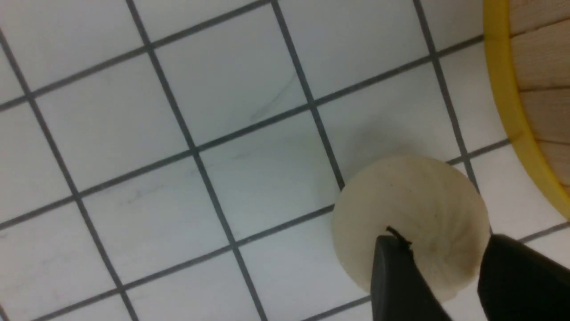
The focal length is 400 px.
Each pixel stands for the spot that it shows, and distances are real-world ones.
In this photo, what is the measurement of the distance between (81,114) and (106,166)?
0.021m

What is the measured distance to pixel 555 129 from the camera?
0.122 m

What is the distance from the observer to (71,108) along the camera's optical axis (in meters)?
0.150

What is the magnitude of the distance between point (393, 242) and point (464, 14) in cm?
9.2

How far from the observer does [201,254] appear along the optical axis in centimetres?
15.8

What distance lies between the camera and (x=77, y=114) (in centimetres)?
15.0

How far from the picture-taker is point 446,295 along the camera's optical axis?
12.1 cm

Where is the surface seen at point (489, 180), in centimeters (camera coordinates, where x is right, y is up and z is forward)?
(7.8, -0.6, 15.5)

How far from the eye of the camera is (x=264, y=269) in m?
0.159

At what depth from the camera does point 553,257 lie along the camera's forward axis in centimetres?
15.9

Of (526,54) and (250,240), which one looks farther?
(250,240)

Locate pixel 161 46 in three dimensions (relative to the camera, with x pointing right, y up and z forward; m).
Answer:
(-0.046, 0.043, 0.147)

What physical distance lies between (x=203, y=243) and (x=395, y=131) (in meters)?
0.085

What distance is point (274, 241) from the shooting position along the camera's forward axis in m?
0.157

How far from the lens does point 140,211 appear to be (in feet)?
0.510

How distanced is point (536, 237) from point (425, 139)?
0.059m

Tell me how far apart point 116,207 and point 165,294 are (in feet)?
0.129

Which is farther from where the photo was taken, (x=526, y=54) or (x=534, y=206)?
(x=534, y=206)

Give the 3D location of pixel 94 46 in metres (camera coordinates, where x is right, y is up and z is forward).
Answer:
(-0.070, 0.043, 0.147)

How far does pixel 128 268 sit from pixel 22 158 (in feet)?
0.188

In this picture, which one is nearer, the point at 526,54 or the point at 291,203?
the point at 526,54
